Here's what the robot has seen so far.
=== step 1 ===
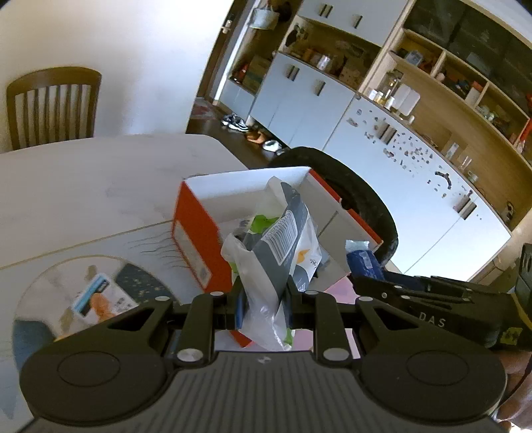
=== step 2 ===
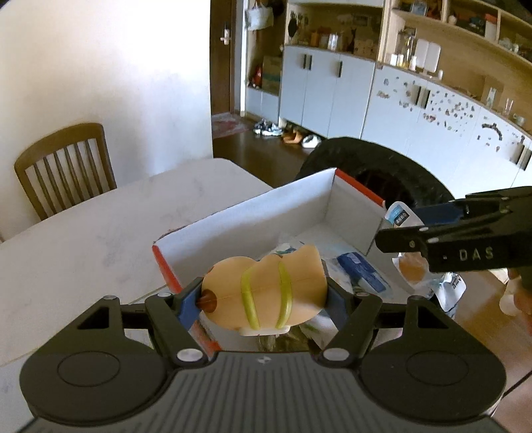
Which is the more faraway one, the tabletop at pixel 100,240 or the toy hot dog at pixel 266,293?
The tabletop is deeper.
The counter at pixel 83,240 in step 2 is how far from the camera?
37.0 centimetres or so.
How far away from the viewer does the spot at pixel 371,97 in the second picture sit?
162.9 centimetres.
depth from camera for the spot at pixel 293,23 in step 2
188.9 centimetres, roughly.
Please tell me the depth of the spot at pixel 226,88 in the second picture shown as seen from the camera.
Its depth is about 283.2 centimetres.
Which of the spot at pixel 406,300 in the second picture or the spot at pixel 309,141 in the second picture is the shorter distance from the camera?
The closer one is the spot at pixel 406,300 in the second picture.
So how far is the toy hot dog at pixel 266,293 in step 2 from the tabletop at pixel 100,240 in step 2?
Roughly 39.0 centimetres.
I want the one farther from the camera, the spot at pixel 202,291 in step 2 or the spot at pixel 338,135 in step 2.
The spot at pixel 338,135 in step 2 is further away.
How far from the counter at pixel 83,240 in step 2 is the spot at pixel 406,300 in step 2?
About 55.1 centimetres apart.
